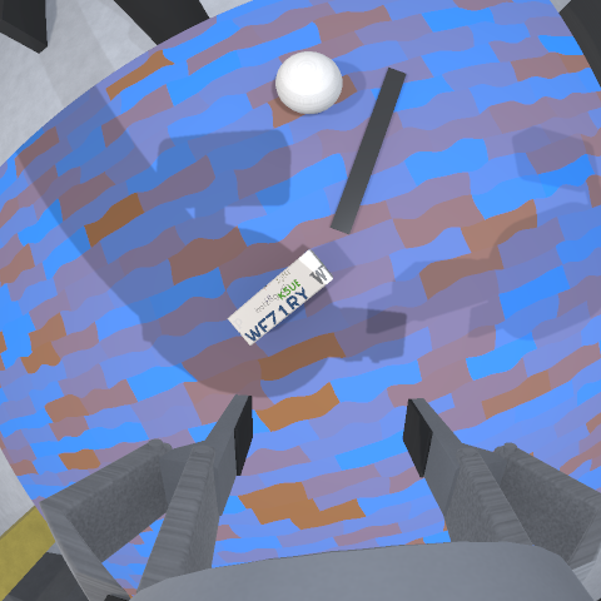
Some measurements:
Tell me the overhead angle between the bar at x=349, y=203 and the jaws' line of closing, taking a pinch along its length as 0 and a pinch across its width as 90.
71 deg

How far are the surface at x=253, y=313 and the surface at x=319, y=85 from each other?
14.5 cm

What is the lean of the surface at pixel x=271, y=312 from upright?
90 deg

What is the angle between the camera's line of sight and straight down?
10 deg

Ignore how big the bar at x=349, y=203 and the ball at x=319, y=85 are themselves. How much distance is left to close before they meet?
2.6 cm

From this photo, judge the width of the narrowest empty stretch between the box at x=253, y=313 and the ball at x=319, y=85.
8.9 cm

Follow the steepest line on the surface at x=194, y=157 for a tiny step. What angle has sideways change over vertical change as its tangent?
90 deg

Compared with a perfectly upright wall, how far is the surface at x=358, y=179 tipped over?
90 deg

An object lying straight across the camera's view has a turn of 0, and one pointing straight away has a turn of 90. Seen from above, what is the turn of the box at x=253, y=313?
40 deg

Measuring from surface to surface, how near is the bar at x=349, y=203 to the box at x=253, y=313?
1.9 cm

